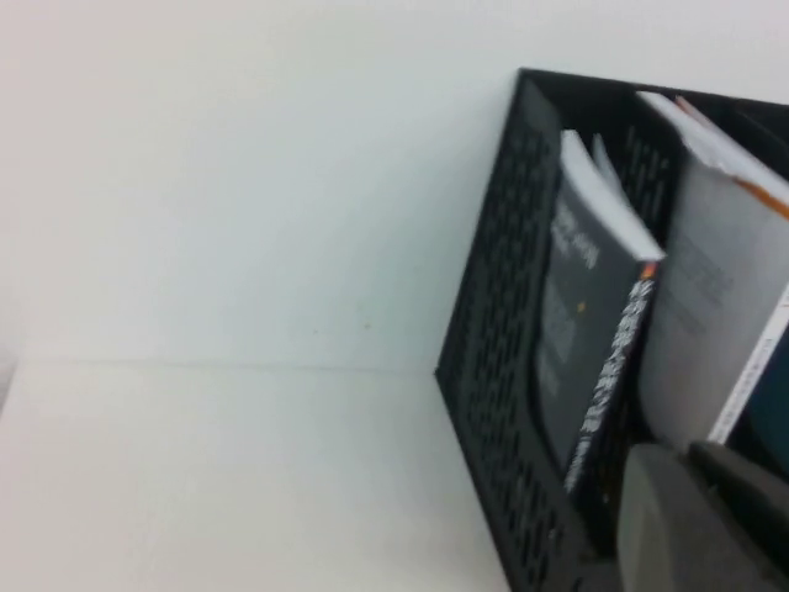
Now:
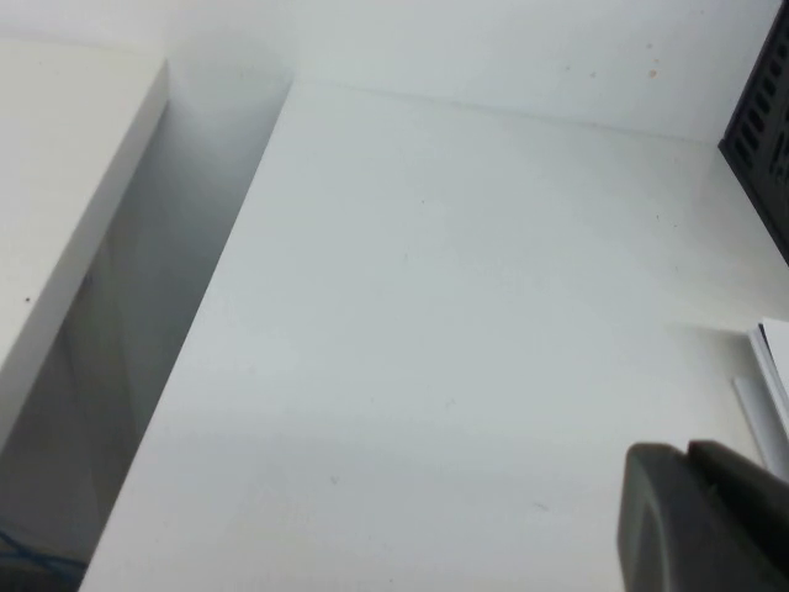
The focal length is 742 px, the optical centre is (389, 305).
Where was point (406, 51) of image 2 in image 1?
[134, 327]
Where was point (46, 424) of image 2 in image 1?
out of view
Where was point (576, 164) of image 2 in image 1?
[304, 424]
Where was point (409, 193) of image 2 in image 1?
[138, 499]
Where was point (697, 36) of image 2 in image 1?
[397, 297]
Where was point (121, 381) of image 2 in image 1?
out of view
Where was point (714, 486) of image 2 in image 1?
on the gripper
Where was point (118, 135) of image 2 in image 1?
out of view
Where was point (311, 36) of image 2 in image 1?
[34, 323]
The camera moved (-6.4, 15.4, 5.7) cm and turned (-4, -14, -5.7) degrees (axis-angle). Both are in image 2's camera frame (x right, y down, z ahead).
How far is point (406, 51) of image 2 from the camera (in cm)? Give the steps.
Match in image 1: (134, 327)
Lens distortion: small
Corrected for the turn = (134, 327) rotated by (4, 14, 5.7) degrees = (326, 260)
Parallax in y = 260 - 51 = 209 px
Pixels from centre = 260 - 305 = -45 px
Depth = (focal length * move down - pixels from centre * move ahead) / parallax = (742 * 15.4 - (-45) * 5.7) / 209 = (11426.8 - (-256.5)) / 209 = 11683.3 / 209 = 55.9 cm
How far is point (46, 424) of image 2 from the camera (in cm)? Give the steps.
Match in image 1: out of view, so can't triangulate
Depth by eye: about 70.8 cm
